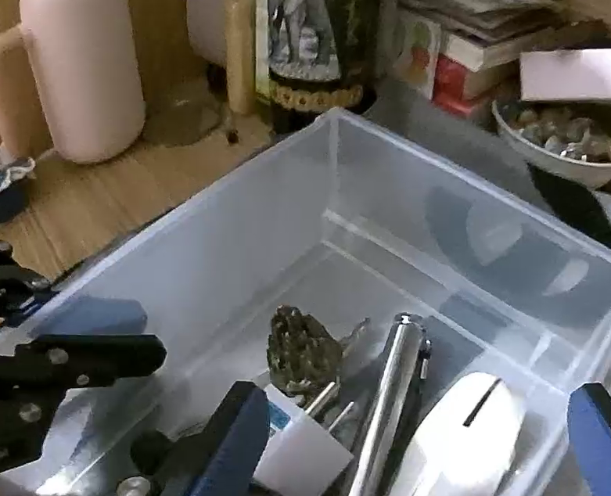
Q: I wonder if the white plug adapter at 303,447 is further away from the camera than the dark spiky fob at 303,354. Answer yes or no.
A: No.
Q: Which object lies further away from the lens, the silver tube at 386,417 or the pink mug at 77,57?
A: The pink mug.
Q: Is it more than 40cm from the camera to the spot at 527,259? Answer yes or no.
A: No.
Q: How far does the spot at 26,376 lie from the point of view of this shot?
A: 13.2cm.
Q: What distance separates the spot at 606,465 from the camera?
A: 7.5cm.
